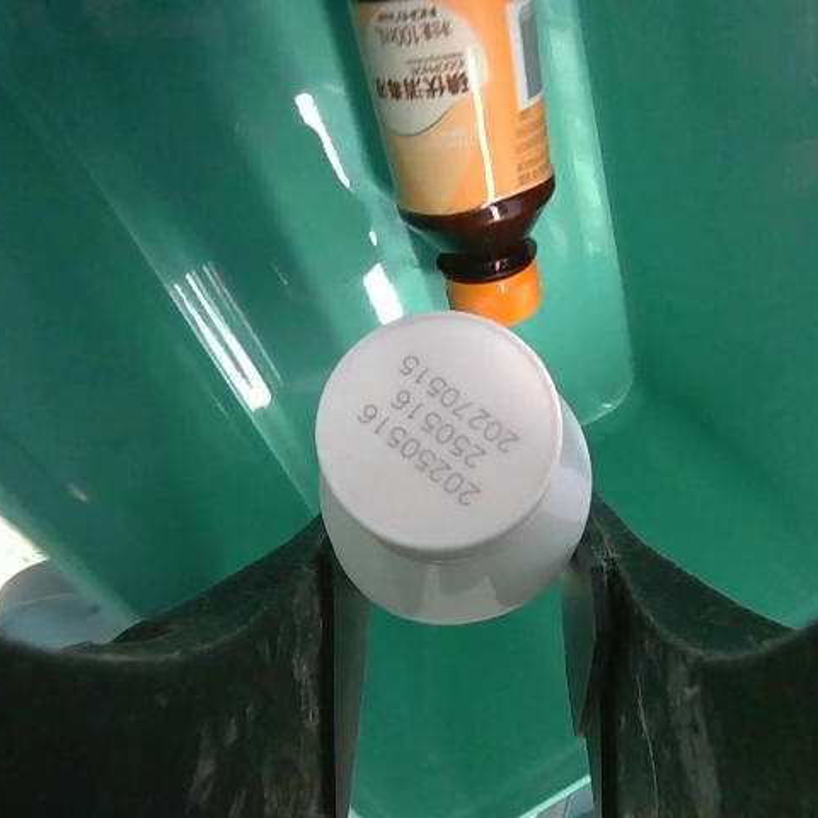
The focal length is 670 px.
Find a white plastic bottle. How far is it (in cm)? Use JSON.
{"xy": [447, 466], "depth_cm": 8.1}
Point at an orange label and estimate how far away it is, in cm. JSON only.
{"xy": [459, 120], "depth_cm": 15.5}
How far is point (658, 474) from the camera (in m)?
0.253
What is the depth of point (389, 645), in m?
0.223
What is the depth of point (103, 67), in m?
0.159
